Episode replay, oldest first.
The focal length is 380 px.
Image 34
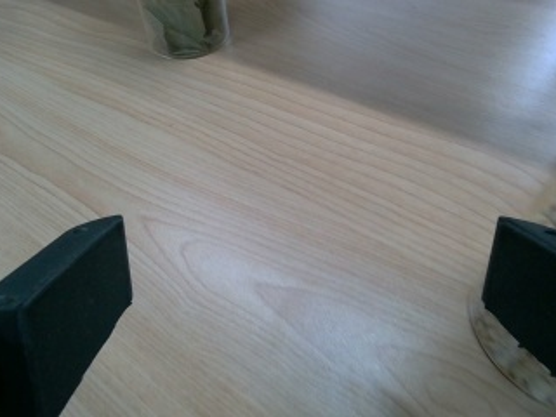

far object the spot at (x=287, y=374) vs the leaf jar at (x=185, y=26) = the leaf jar at (x=185, y=26)
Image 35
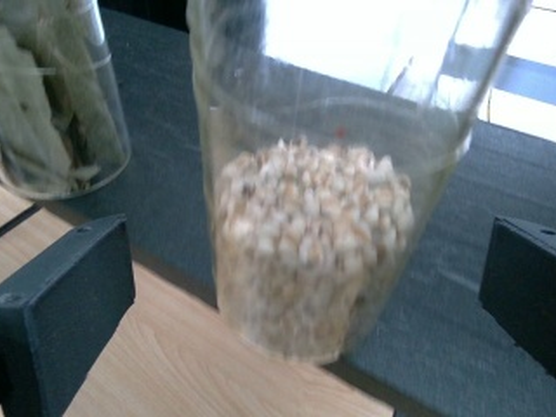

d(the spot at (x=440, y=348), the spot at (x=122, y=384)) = 29 centimeters
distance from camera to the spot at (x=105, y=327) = 8 centimeters
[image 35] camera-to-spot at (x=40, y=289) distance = 6 centimeters
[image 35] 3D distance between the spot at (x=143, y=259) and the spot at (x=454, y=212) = 15 centimeters
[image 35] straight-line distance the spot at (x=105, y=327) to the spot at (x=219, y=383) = 28 centimeters
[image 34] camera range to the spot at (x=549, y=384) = 13 centimeters
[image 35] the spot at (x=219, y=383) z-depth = 33 centimeters
